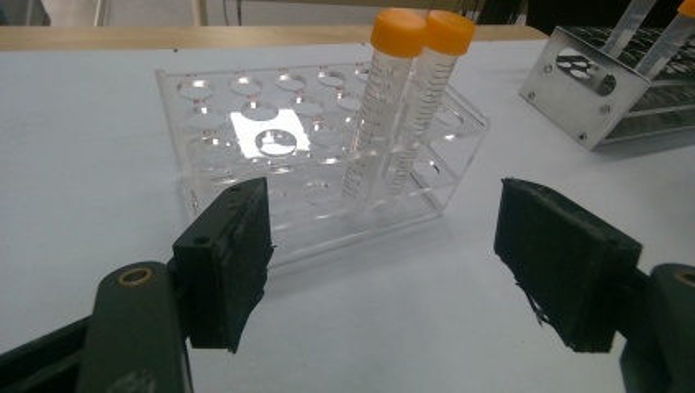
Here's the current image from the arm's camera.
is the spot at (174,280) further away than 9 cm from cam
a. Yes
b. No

b.

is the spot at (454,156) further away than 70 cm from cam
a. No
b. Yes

a.

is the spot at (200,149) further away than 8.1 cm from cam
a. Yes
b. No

a.

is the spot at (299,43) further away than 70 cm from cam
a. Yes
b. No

b.

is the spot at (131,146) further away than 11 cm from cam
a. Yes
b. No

a.

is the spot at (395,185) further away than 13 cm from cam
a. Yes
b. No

a.

